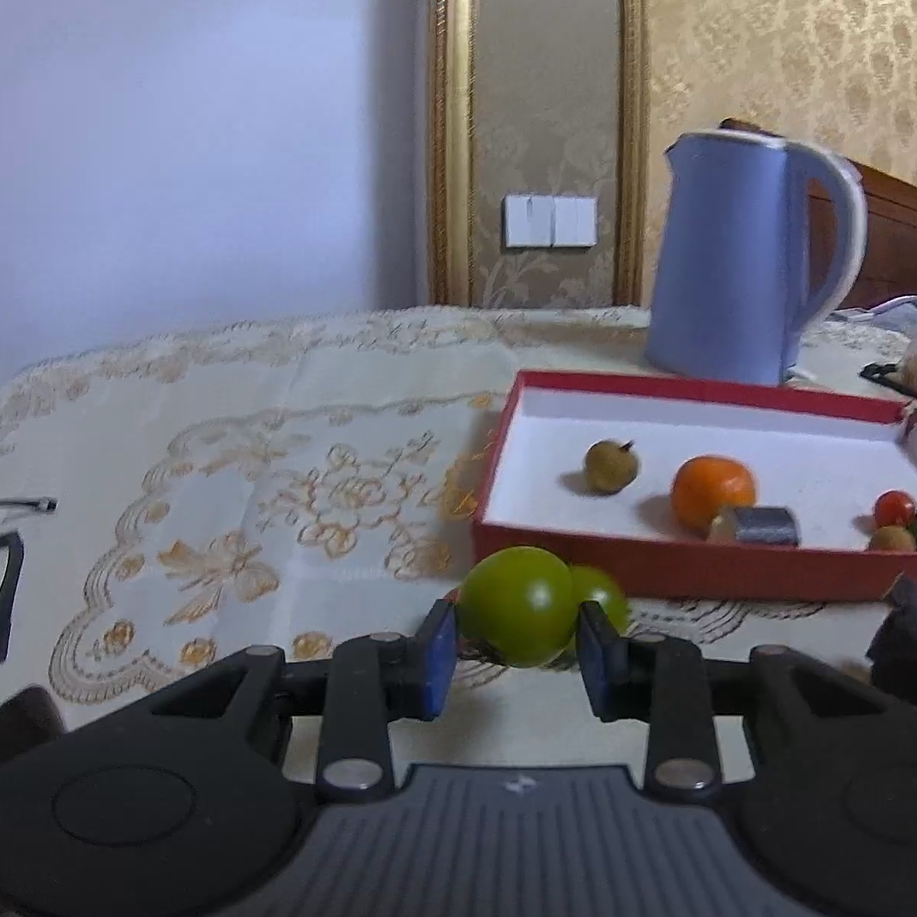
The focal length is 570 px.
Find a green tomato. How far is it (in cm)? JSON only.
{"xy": [517, 602], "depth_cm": 14.1}
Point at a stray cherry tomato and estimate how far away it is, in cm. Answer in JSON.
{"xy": [896, 506], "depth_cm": 27.1}
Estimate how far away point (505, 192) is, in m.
0.876
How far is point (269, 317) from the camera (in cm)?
89.7
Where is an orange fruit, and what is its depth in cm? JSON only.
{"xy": [710, 483], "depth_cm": 26.8}
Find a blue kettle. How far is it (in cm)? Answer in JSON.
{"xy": [731, 308], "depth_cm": 45.4}
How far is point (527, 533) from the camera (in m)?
0.230
